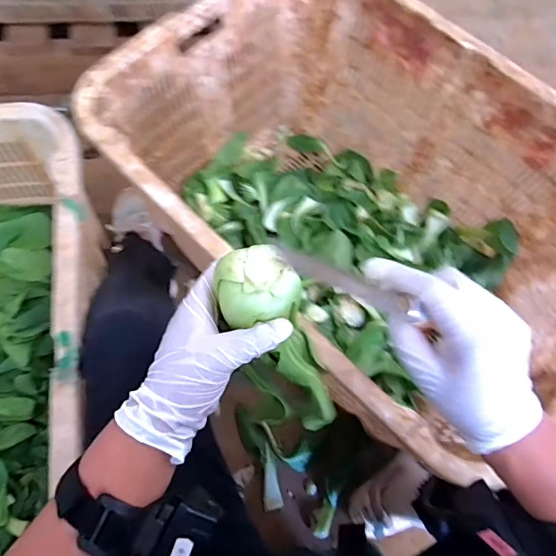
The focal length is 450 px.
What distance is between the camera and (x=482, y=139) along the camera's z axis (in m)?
0.70

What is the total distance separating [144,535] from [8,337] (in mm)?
502

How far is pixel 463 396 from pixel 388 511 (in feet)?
1.49

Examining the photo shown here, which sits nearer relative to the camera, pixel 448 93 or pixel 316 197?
pixel 448 93

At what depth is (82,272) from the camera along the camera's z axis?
1.931 ft

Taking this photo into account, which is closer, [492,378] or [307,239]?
[492,378]

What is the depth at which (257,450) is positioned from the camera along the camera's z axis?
75.6cm

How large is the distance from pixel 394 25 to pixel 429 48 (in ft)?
0.21

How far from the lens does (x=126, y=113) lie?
63.5 centimetres

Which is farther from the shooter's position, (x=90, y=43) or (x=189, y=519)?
(x=90, y=43)

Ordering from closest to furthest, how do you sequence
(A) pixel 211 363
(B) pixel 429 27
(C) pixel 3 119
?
(A) pixel 211 363 < (C) pixel 3 119 < (B) pixel 429 27

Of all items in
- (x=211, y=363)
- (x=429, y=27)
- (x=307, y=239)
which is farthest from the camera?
(x=307, y=239)

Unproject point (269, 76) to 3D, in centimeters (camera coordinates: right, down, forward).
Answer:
(-1.9, -38.7, 85.2)

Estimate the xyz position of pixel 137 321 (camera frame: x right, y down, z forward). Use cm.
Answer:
(-14.5, 4.4, 45.3)

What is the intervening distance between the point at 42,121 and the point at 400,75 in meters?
0.54

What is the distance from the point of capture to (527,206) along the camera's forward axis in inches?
28.83

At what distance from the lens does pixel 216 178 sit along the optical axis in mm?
895

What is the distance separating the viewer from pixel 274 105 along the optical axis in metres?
0.92

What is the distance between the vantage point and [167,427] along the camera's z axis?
0.29 metres

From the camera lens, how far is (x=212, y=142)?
2.773ft

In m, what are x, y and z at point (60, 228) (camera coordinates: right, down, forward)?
(-0.248, -0.057, 0.496)

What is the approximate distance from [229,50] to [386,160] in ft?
1.19

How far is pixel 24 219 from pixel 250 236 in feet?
1.24
